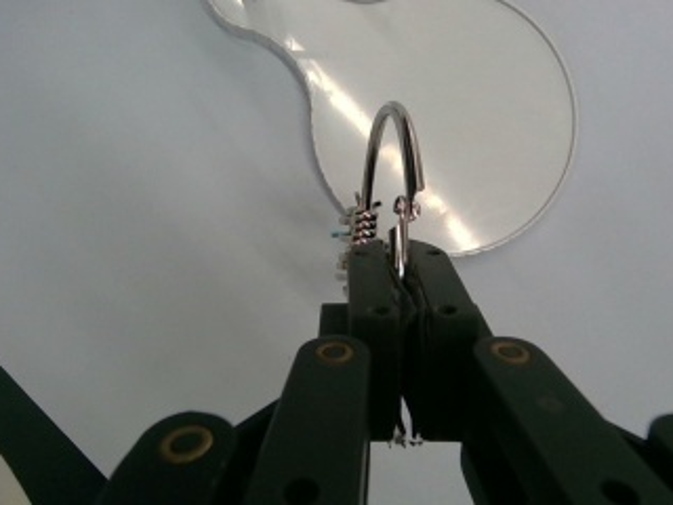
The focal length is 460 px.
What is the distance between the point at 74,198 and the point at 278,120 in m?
0.136

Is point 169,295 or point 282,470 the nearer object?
point 282,470

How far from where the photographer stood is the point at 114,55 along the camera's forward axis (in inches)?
11.31

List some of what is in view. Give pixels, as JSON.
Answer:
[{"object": "shiny metal ring", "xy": [394, 158]}]

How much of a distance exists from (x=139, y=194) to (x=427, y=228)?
18.3 cm

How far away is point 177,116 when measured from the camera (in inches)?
11.43

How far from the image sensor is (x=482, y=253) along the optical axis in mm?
299

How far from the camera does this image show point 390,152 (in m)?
0.288

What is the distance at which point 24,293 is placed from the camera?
0.293m

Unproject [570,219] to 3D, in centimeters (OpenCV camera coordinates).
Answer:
(15.8, -2.2, 30.0)

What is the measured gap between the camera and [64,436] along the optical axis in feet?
0.991

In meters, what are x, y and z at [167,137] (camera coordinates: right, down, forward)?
(-0.106, -0.072, 0.291)

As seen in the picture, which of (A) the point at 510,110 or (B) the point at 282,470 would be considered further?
(A) the point at 510,110

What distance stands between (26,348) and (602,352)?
379 millimetres

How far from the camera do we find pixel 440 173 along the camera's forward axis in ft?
0.952

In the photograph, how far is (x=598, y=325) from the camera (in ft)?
0.999

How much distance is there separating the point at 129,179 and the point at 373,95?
0.533 feet
